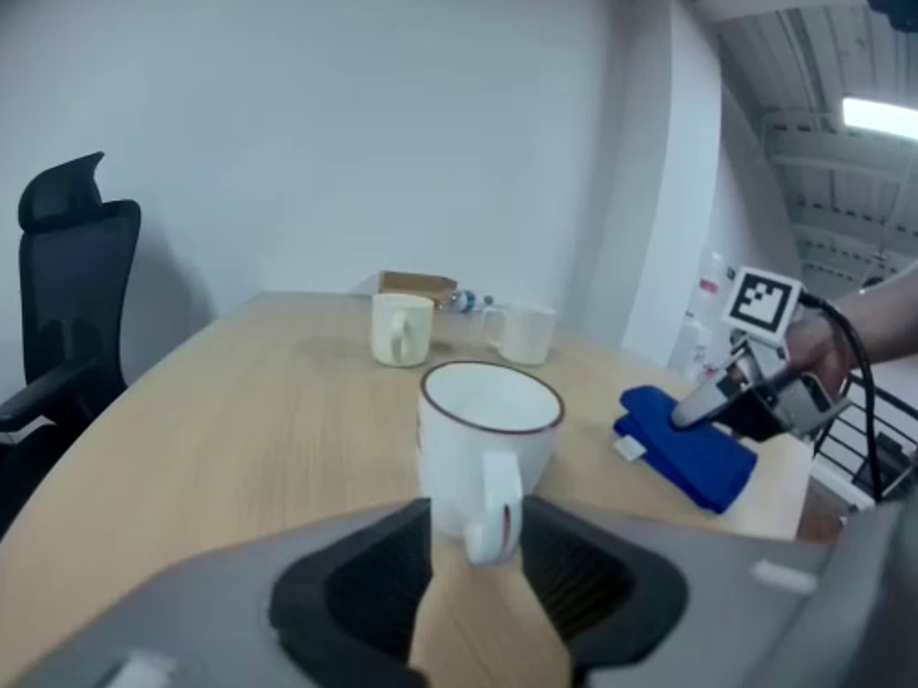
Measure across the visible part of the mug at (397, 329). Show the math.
True size ≈ 8.1 cm
Opposite edges: (370, 328), (430, 332)
Size in the image = √((430 − 370)² + (332 − 328)²) = 60 px
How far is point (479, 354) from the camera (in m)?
0.477
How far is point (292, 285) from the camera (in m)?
0.759
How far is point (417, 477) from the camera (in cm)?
20.0
